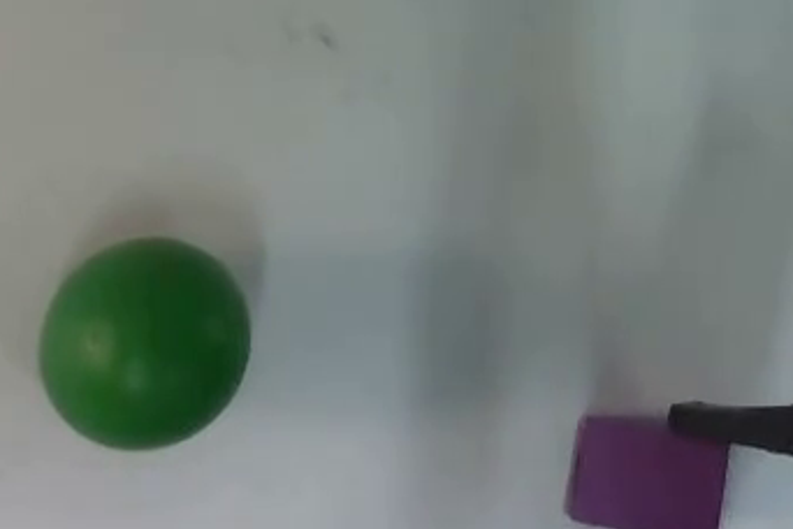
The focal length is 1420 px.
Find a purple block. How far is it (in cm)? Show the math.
Position in the image: (650, 483)
Edges: (574, 465), (725, 491)
Apparent span = sqrt((725 - 574)^2 + (491 - 465)^2) = 153 px
Physical span: about 4.2 cm
Depth = focal length * physical span / apparent span = 1420 * 4.2 / 153 = 39.0 cm
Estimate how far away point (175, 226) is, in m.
0.330
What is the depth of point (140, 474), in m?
0.327
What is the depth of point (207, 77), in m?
0.334
